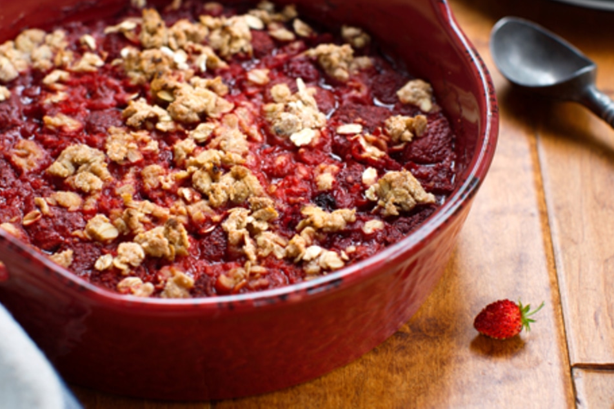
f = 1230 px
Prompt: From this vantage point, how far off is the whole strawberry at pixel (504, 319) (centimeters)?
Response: roughly 43.2 centimeters

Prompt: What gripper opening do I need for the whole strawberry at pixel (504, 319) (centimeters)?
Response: roughly 1.4 centimeters

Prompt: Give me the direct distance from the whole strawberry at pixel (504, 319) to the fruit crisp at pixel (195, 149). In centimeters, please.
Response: roughly 13.1 centimeters

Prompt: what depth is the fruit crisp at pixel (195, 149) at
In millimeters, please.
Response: roughly 468 millimeters

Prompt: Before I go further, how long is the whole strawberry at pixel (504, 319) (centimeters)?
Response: roughly 2.5 centimeters

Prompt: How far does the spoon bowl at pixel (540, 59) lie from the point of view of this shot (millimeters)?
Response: roughly 538 millimeters

